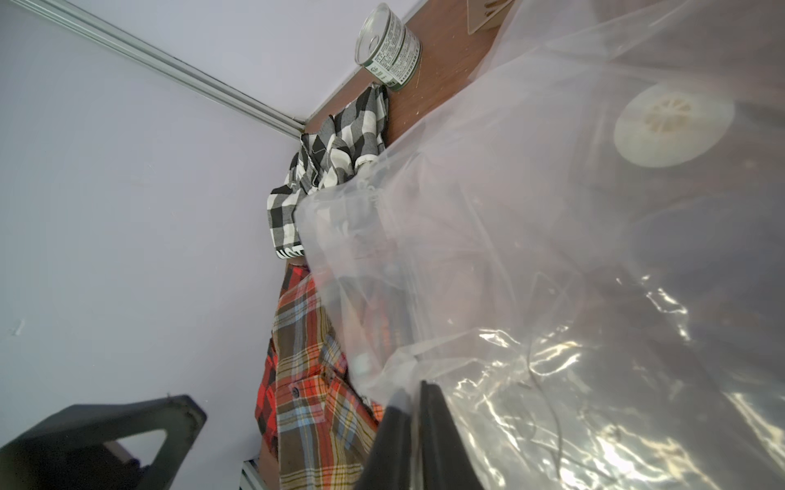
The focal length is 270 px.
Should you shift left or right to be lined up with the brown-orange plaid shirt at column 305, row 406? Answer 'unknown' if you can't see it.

left

